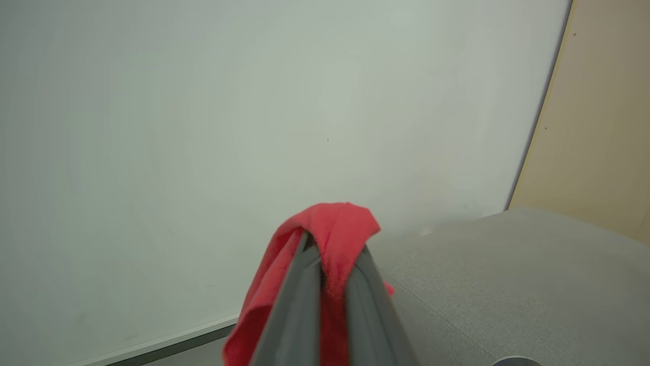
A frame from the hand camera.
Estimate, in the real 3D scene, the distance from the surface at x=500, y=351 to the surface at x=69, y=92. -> approximately 0.880 metres
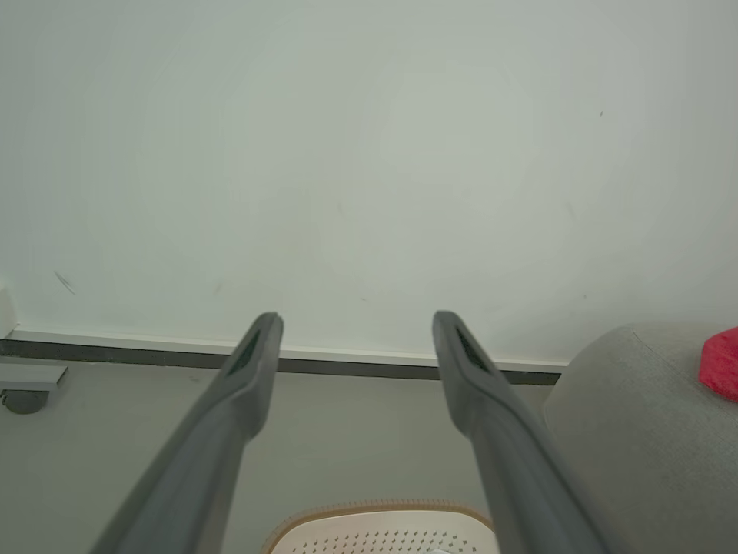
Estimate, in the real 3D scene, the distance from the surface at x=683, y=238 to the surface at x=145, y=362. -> approximately 1.138 metres
